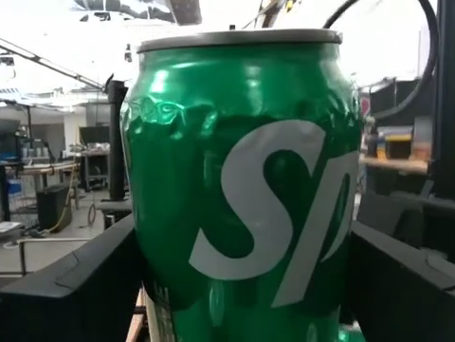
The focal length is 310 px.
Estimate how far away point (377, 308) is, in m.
0.08
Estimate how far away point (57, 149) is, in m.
4.99
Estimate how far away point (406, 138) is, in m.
2.37
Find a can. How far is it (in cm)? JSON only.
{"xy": [241, 123], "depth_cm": 6.2}
